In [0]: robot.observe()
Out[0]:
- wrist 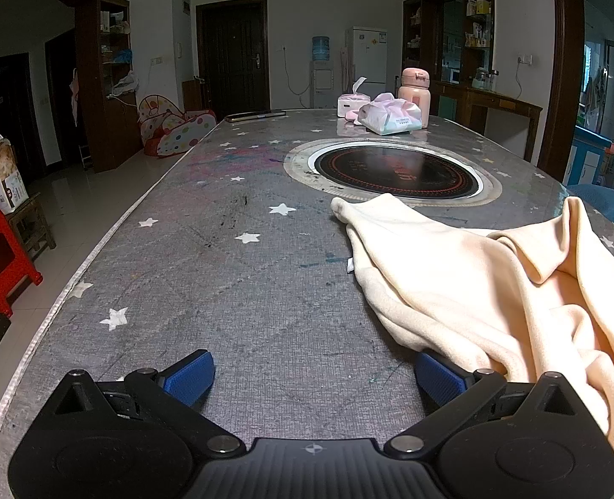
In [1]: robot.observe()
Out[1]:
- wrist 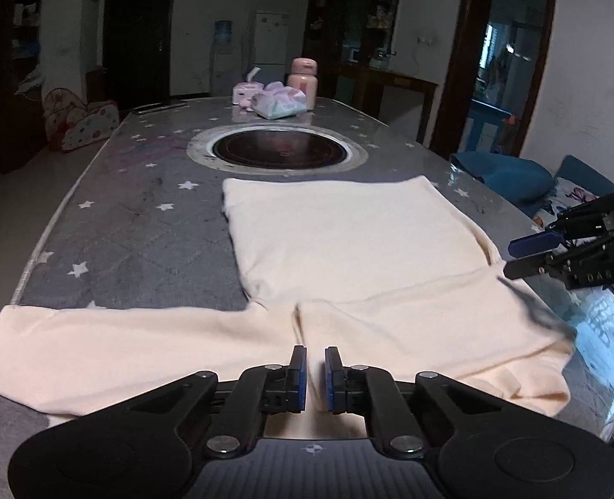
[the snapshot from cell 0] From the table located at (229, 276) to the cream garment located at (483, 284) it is 17.7 cm.
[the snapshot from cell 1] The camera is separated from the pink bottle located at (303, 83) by 76.4 cm.
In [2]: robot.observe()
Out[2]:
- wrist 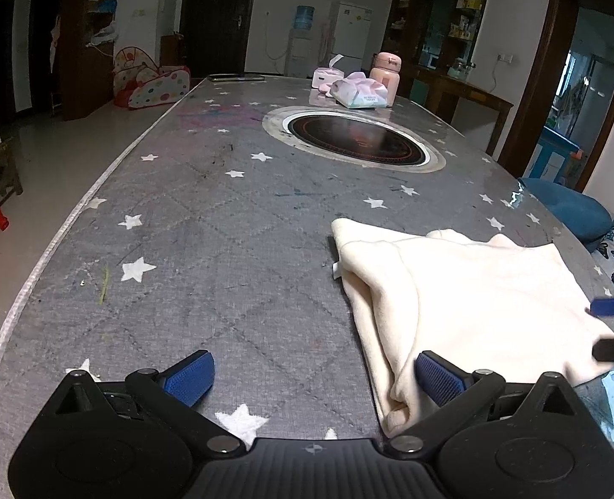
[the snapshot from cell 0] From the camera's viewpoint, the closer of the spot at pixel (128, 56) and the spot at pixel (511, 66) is the spot at pixel (511, 66).
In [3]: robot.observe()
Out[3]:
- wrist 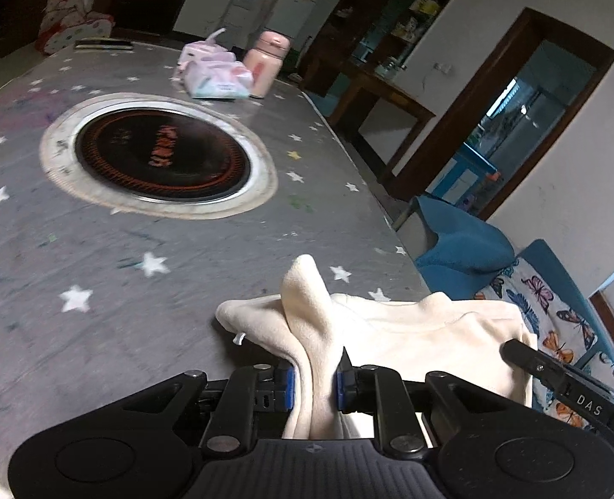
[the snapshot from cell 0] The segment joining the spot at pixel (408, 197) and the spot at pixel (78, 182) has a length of 364.9 cm.
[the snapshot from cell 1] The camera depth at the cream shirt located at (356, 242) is 29.4 cm.
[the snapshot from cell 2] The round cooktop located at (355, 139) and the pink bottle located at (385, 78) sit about 37.0 cm from each other.
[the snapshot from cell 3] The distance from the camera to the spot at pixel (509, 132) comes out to 301.7 cm.
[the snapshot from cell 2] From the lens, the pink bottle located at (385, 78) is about 71.8 cm away.
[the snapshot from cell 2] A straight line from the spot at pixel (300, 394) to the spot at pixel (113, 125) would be 308.8 cm long.
